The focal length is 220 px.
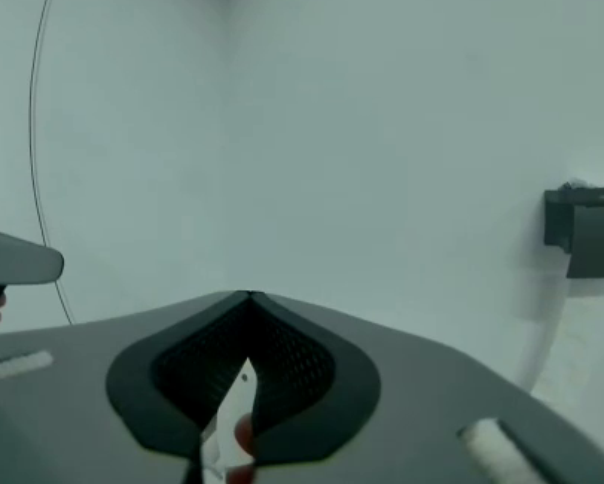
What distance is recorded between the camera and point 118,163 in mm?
565

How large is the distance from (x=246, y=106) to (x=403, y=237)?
28.15 inches

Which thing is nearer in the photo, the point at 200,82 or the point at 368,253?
the point at 368,253

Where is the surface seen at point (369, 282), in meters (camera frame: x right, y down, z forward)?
(0.170, 0.103, 0.583)

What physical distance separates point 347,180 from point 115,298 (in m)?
0.855

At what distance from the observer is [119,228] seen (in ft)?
2.022

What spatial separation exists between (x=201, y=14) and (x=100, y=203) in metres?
0.974

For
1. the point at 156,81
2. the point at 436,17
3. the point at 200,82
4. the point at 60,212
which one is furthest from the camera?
the point at 200,82

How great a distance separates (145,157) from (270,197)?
48.2cm

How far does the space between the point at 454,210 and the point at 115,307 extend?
1.029m

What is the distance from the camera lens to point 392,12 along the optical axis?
1.223 ft

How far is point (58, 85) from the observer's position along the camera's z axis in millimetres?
335

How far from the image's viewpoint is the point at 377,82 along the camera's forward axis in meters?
0.456

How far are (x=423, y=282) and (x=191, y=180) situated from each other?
828mm

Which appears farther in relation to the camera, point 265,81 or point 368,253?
point 265,81

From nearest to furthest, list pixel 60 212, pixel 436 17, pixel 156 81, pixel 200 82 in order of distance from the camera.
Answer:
pixel 436 17
pixel 60 212
pixel 156 81
pixel 200 82

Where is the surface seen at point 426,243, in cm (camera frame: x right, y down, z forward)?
(26.9, 1.1, 48.3)

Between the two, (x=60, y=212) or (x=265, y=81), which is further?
(x=265, y=81)

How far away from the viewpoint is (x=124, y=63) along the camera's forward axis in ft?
1.554

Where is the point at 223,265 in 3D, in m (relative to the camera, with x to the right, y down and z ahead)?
(-0.342, 0.115, 0.977)

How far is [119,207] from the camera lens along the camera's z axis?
603 mm

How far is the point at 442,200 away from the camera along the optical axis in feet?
1.453

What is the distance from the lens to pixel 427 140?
431 mm
